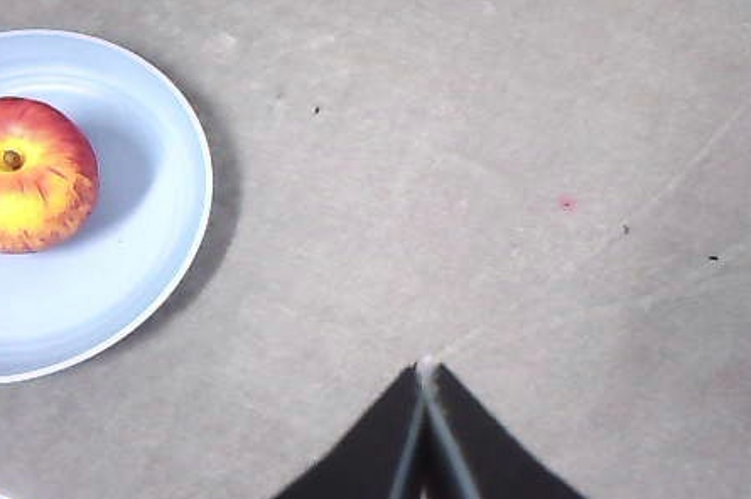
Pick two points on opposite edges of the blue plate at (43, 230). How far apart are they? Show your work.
Physical size ≈ 19.0 cm
Edges: (42, 373), (45, 31)
Size in the image = sqrt((45 - 42)^2 + (373 - 31)^2) = 342 px
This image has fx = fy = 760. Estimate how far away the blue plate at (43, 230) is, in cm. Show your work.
Depth = focal length * physical size / size in the image = 760 * 19.0 / 342 = 42.2 cm
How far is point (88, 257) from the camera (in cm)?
41.8
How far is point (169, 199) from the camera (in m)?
0.426
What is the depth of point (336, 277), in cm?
42.7
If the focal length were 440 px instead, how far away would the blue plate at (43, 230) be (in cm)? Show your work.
Depth = focal length * physical size / size in the image = 440 * 19.0 / 342 = 24.4 cm
